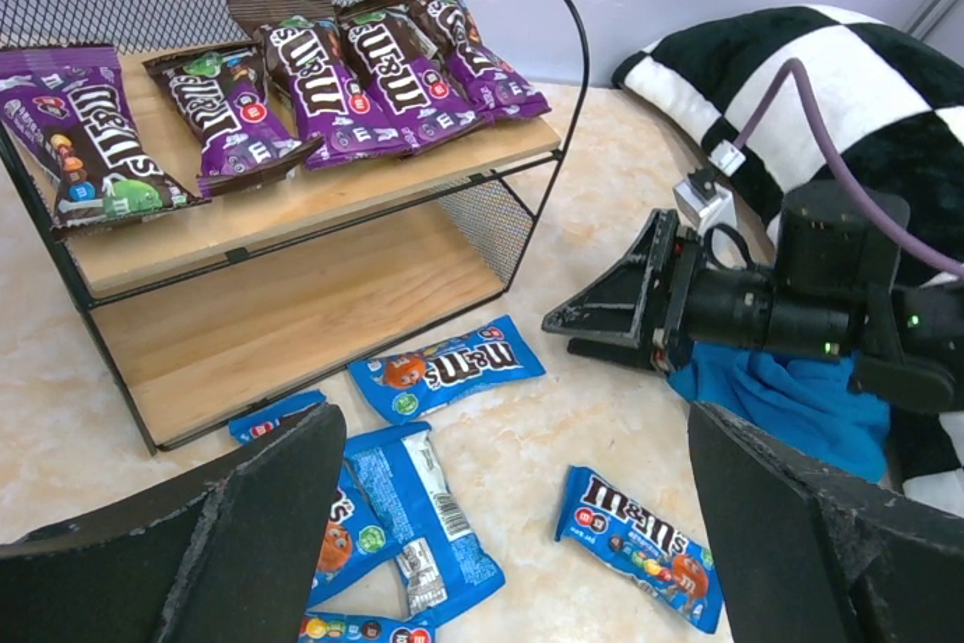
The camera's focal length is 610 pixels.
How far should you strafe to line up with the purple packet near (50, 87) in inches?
8.7 to the left
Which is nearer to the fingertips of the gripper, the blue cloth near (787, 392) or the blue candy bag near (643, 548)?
blue candy bag
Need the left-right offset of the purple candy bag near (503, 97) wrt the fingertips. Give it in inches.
0.3 to the left
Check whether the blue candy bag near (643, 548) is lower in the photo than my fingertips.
yes
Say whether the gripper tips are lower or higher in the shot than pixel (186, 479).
higher
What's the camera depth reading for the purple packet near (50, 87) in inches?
11.1
